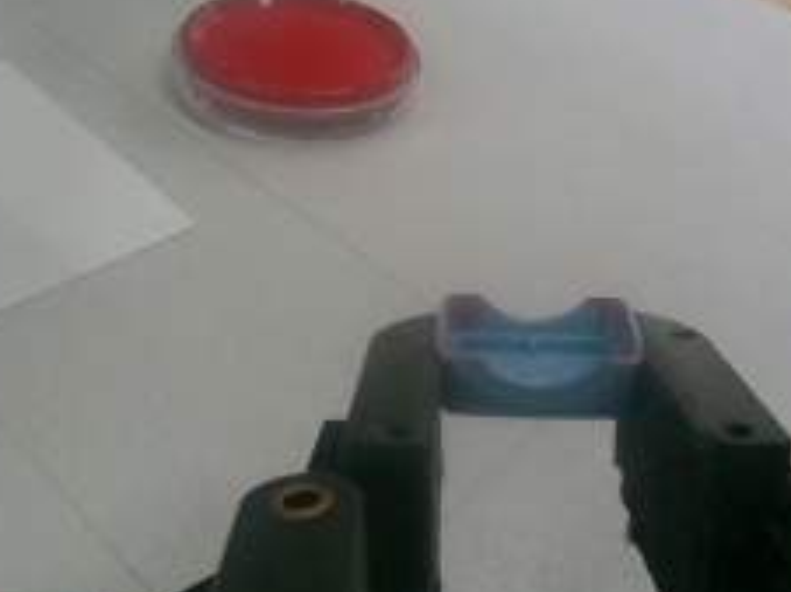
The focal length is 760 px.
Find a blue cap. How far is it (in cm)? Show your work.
Location: (537, 359)
Edges: (438, 355), (641, 360)
Size in the image = sqrt((641 - 438)^2 + (360 - 355)^2) = 203 px
Physical size ≈ 2.2 cm
Depth = focal length * physical size / size in the image = 760 * 2.2 / 203 = 8.2 cm
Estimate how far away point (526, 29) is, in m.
0.315
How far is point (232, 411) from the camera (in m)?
0.162
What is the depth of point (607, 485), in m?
0.164
